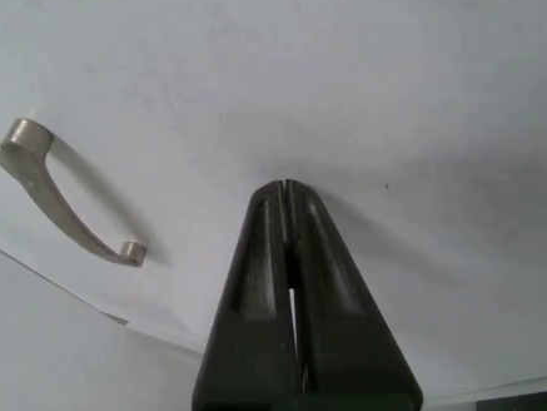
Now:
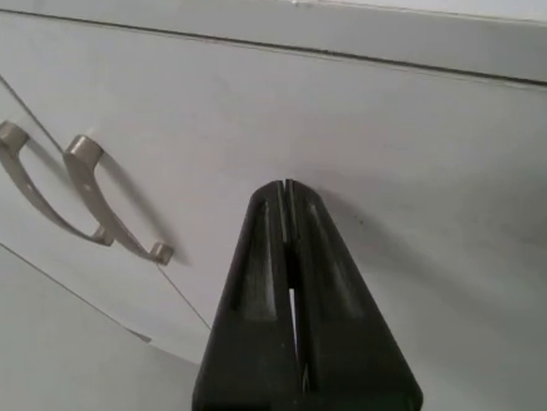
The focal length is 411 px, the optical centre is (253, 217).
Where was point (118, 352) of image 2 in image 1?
[93, 337]
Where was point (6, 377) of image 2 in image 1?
out of view
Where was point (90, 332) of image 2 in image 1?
[63, 318]
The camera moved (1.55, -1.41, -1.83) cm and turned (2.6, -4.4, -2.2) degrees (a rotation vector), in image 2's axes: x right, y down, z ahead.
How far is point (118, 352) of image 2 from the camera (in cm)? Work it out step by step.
Same point in image 1: (93, 337)
Lens distortion: small
Corrected for the turn = (93, 337) rotated by (-2.6, 4.4, 2.2) degrees = (122, 348)
Disparity in x = 122 - 118 = 4 px, too small to triangulate
Depth: about 91.3 cm
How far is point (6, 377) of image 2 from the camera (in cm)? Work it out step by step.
Same point in image 1: out of view, so can't triangulate
Depth: about 92.8 cm
